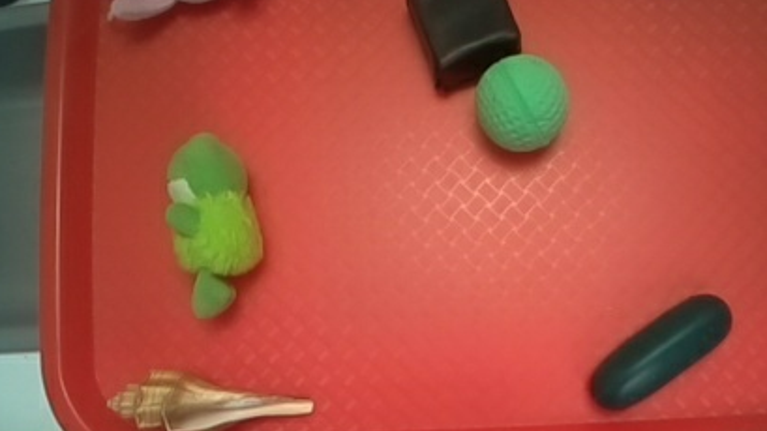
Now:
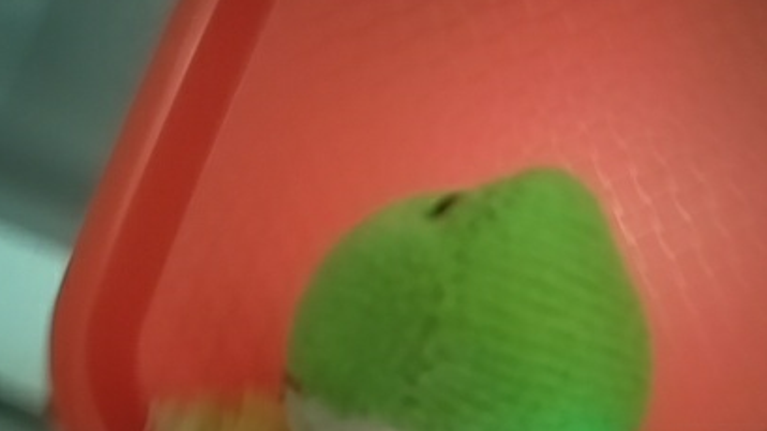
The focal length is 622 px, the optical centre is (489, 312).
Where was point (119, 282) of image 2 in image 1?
[69, 349]
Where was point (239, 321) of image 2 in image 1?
[142, 344]
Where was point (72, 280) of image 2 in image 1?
[44, 358]
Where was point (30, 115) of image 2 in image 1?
out of view
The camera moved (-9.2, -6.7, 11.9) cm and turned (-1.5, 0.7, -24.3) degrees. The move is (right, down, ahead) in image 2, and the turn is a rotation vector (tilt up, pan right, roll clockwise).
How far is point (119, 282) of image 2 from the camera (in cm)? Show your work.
In image 1: (69, 349)
Lens distortion: too large to triangulate
Depth by eye ~ 16.6 cm
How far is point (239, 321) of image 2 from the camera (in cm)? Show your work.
In image 1: (142, 344)
Lens distortion: too large to triangulate
Depth by eye ~ 17.7 cm
